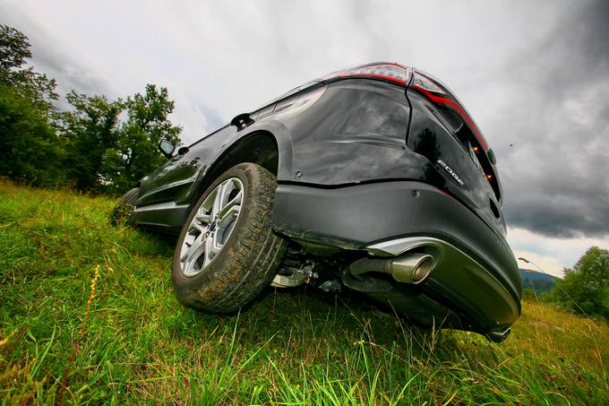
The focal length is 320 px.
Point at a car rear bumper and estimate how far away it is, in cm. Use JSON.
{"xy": [407, 228], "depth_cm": 157.8}
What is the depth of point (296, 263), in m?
2.11
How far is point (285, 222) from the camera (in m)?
1.72
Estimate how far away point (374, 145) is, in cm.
171.9
